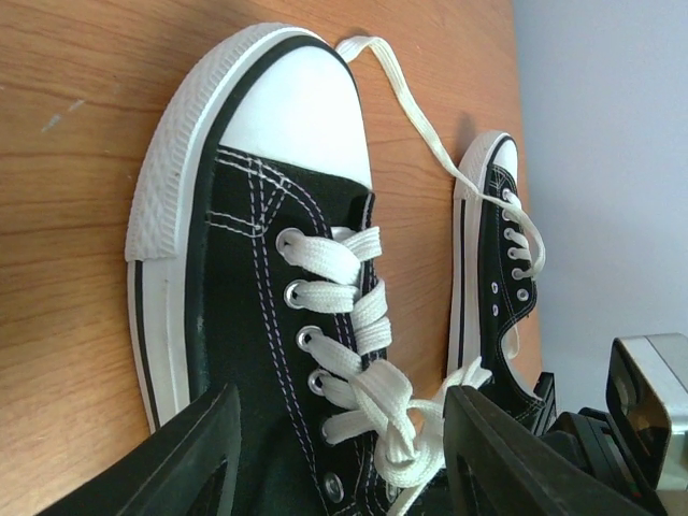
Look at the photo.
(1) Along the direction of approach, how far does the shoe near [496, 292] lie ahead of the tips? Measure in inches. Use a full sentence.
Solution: To be level with the shoe near [496, 292], the gripper must still advance 8.6 in.
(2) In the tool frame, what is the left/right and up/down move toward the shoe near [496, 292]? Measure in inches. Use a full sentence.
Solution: Aligning the claw with the shoe near [496, 292] in gripper coordinates takes 4.7 in right and 3.6 in down.
